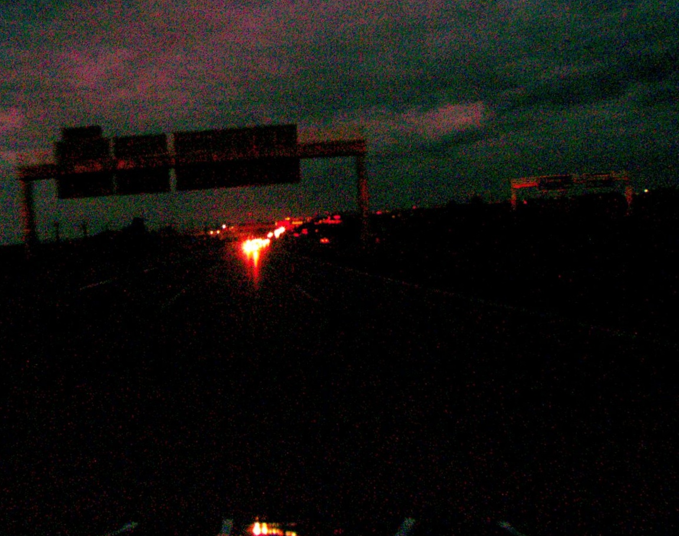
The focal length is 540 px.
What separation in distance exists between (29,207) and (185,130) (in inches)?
498

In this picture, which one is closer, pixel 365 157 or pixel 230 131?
pixel 230 131

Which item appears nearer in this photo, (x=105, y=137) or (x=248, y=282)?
(x=248, y=282)

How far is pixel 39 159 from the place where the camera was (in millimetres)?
36012

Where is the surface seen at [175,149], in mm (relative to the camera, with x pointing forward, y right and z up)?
(37255, -11631, 8599)

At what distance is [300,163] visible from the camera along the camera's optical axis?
3878 centimetres

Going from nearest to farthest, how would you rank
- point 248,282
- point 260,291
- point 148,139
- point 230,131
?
point 260,291 < point 248,282 < point 230,131 < point 148,139

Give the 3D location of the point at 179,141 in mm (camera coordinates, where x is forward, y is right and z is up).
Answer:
(37422, -11412, 9123)

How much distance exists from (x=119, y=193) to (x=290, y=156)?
12828 millimetres

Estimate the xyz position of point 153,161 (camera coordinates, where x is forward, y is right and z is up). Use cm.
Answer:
(3610, -1295, 752)

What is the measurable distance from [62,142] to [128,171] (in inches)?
219

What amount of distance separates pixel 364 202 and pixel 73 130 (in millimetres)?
21713

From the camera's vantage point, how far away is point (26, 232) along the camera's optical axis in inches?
1385

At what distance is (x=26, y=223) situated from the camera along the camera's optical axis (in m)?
35.2

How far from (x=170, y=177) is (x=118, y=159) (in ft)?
12.9

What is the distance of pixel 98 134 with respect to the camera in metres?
36.6

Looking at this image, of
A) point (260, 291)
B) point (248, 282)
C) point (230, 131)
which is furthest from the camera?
point (230, 131)

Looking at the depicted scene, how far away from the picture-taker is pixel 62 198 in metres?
36.7

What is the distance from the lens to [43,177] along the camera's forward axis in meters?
35.1

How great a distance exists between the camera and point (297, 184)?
3885cm

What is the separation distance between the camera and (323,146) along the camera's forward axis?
37609 millimetres

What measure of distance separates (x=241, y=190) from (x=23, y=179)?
53.3 feet

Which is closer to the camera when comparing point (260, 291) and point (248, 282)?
point (260, 291)
